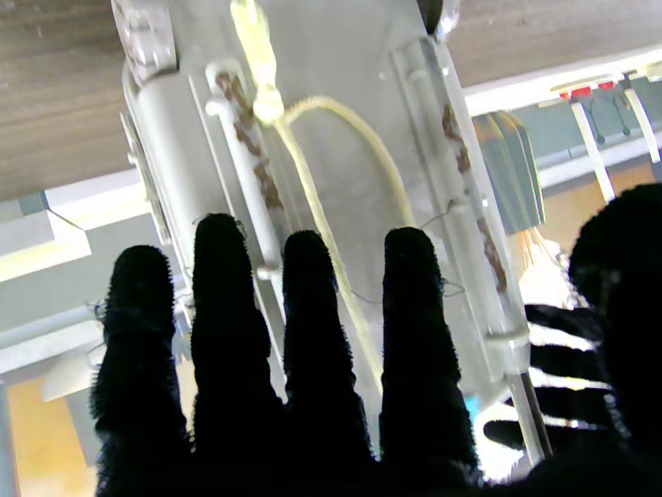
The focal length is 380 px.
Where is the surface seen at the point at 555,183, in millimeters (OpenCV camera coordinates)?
(320, -93, 579)

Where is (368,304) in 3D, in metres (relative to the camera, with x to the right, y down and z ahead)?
(0.018, 0.028, 0.189)

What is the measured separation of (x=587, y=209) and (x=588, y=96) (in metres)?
0.18

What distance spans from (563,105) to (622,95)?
114 mm

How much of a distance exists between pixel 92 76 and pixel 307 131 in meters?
0.19

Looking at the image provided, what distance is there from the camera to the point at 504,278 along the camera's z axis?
220 mm

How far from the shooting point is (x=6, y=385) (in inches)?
15.91

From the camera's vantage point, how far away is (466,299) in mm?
222

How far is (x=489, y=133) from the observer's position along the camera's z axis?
563 millimetres

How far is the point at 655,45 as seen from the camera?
62.6 centimetres

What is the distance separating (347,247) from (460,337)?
87mm

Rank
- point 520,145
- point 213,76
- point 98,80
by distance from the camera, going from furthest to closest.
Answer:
1. point 520,145
2. point 98,80
3. point 213,76

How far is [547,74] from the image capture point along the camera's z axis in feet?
1.91

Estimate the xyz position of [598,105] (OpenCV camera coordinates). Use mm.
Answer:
(408, -219, 624)

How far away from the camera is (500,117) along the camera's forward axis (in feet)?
1.88

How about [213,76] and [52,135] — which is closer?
[213,76]

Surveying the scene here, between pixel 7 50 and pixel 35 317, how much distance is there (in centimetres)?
33.9

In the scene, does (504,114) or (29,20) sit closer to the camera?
(29,20)

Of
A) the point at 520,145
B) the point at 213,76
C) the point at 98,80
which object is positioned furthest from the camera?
the point at 520,145

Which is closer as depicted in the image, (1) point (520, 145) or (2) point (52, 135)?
(2) point (52, 135)

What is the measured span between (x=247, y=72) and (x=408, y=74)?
9.5cm

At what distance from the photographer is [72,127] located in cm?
31.9

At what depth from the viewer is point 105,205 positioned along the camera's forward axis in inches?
17.73
